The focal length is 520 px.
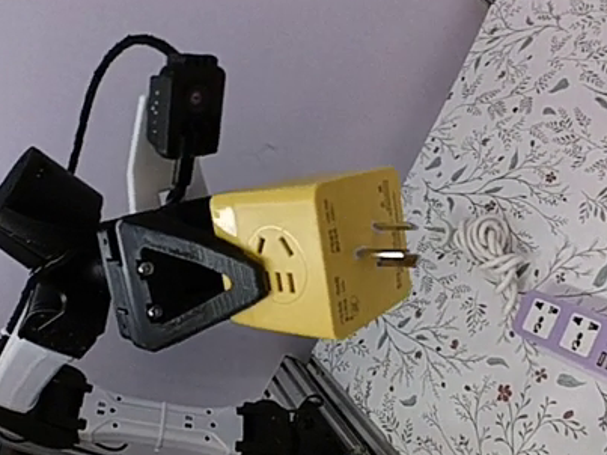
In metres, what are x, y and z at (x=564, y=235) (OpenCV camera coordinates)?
(0.283, 0.008, 0.511)

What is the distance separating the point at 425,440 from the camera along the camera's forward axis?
548 mm

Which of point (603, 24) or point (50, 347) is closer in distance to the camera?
point (50, 347)

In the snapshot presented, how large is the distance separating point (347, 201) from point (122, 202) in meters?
0.56

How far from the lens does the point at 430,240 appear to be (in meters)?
0.69

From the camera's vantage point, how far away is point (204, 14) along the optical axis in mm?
663

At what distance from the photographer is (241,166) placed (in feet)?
2.45

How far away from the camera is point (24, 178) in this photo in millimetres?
269

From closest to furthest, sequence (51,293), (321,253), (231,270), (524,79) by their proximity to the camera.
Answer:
(321,253)
(231,270)
(51,293)
(524,79)

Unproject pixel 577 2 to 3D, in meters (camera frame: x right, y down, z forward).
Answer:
(0.388, -0.317, 0.609)

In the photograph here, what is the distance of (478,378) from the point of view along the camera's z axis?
528 millimetres

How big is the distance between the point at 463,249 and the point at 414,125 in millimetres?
281

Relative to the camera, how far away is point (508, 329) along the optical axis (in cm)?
52.4

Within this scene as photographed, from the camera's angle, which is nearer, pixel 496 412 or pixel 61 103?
pixel 496 412

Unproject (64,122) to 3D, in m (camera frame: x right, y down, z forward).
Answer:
(-0.319, -0.142, 0.629)

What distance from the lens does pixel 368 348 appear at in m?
0.70

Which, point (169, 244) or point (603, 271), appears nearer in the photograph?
point (169, 244)

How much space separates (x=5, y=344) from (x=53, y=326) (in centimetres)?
13.1

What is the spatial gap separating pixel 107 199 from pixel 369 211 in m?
0.56

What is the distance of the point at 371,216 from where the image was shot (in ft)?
0.65

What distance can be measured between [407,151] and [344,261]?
68.9 cm

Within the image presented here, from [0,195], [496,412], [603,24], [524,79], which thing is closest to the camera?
[0,195]

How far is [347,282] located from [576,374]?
0.37 m
